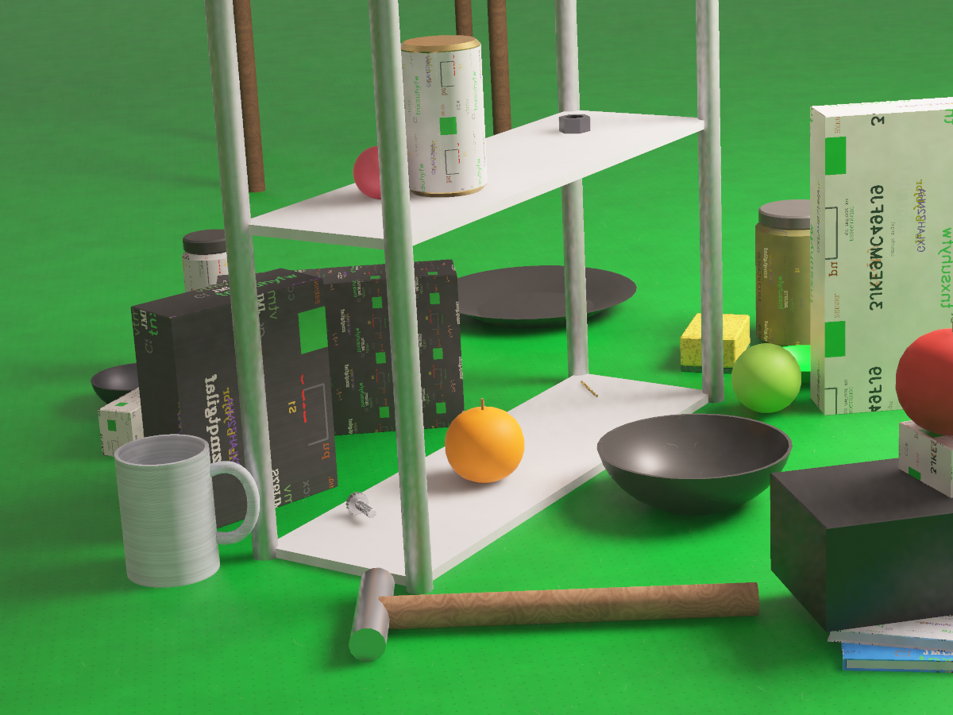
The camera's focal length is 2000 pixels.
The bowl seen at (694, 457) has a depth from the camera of 1.77m.
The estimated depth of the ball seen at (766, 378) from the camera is 1.88m.
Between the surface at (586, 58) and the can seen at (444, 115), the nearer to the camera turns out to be the can seen at (444, 115).
